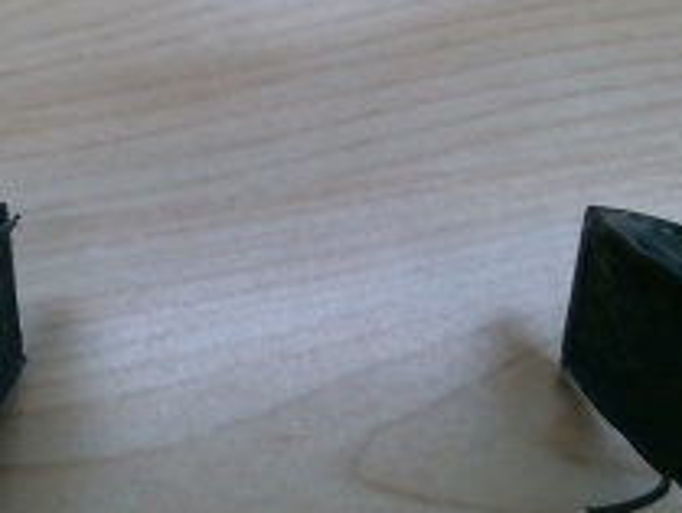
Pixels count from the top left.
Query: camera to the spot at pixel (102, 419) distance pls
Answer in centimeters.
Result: 12.2 centimeters
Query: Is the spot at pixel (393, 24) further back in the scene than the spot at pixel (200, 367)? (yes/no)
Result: Yes
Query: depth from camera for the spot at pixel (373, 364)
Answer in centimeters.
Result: 13.3 centimeters
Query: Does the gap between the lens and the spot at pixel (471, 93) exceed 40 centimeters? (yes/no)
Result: No
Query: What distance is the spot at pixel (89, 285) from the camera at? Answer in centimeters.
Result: 13.1 centimeters
